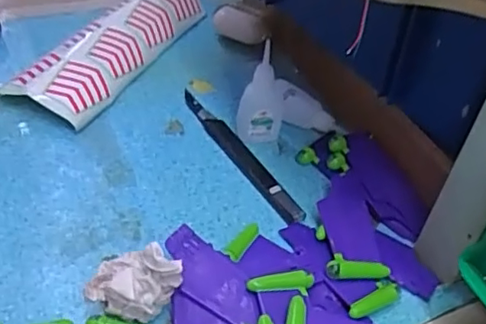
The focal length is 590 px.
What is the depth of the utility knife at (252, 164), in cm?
47.0
